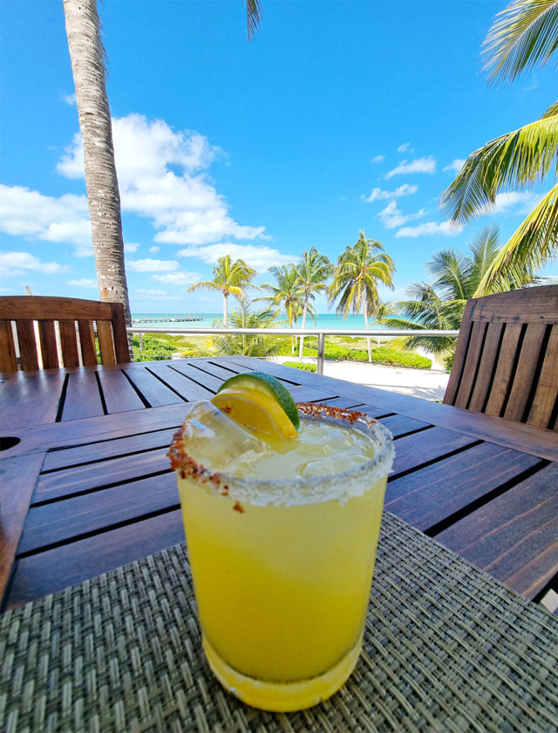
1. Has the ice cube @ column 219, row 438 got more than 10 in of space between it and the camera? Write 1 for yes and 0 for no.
0
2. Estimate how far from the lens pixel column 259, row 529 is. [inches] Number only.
5.7
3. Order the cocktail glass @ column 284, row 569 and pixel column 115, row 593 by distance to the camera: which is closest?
cocktail glass @ column 284, row 569
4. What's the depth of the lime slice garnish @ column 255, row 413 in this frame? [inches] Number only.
6.7
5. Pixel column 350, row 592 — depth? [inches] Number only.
6.1
